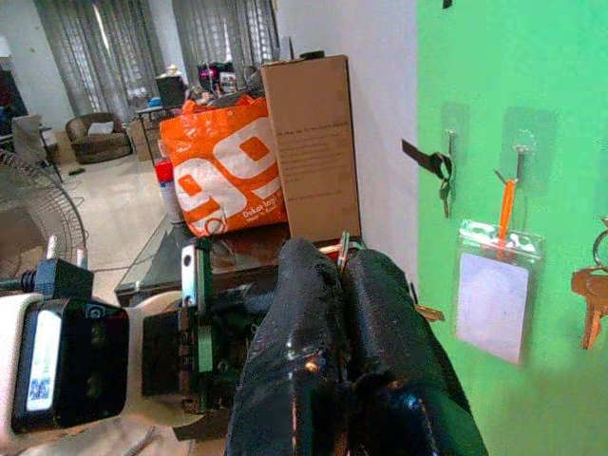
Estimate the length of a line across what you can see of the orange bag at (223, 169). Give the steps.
Actual size ~ 29.5 cm
Endpoints: (212, 109), (234, 229)
Apparent size = sqrt((234 - 212)**2 + (229 - 109)**2) = 122 px
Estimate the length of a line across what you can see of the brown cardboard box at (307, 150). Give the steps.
Actual size ~ 16.4 cm
Endpoints: (277, 155), (353, 145)
Apparent size = sqrt((353 - 277)**2 + (155 - 145)**2) = 77 px
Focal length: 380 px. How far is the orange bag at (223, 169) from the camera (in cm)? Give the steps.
Depth = focal length * actual size / apparent size = 380 * 29.5 / 122 = 91.9 cm
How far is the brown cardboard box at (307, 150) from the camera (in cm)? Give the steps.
Depth = focal length * actual size / apparent size = 380 * 16.4 / 77 = 80.9 cm
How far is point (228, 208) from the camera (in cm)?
94.8
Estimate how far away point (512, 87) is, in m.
0.252
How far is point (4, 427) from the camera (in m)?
0.120
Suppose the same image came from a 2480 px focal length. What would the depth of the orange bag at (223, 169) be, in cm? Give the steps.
Depth = focal length * actual size / apparent size = 2480 * 29.5 / 122 = 599.7 cm
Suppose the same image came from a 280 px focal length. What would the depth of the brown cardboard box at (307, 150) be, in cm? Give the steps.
Depth = focal length * actual size / apparent size = 280 * 16.4 / 77 = 59.6 cm
